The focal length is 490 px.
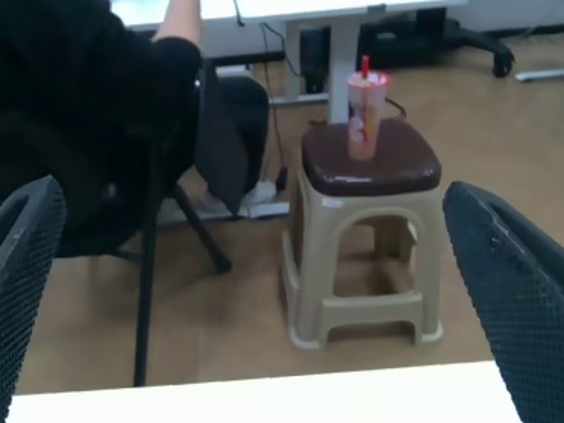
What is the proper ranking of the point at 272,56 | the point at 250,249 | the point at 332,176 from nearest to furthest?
the point at 332,176
the point at 250,249
the point at 272,56

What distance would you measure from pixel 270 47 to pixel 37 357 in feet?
7.955

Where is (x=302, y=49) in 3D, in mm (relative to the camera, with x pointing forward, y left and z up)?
(2691, -101, 872)

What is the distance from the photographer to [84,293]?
144.7 cm

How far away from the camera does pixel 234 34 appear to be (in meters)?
3.032

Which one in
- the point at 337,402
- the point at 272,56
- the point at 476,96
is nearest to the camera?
the point at 337,402

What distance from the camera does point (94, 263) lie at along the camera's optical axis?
1559mm

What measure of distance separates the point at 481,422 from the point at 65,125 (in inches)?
27.19

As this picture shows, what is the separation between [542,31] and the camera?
3.229 m

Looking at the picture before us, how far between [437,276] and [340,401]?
2.971 feet

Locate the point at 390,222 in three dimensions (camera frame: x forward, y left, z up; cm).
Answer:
(148.5, -30.9, -3.1)

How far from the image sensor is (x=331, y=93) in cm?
150.0

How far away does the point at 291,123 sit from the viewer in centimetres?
234.6

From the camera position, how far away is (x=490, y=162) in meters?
2.026

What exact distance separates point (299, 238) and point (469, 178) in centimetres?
88.4

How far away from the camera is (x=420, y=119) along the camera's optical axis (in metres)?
2.349

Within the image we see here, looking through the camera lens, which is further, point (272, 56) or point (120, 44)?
point (272, 56)

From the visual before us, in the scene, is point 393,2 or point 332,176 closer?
point 332,176

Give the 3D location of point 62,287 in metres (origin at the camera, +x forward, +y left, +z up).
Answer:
(1.464, 0.686, -0.238)

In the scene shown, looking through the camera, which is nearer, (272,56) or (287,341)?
(287,341)

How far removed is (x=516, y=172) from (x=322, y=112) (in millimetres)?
889

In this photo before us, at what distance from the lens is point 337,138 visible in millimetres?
1195

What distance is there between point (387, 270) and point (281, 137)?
0.935 m
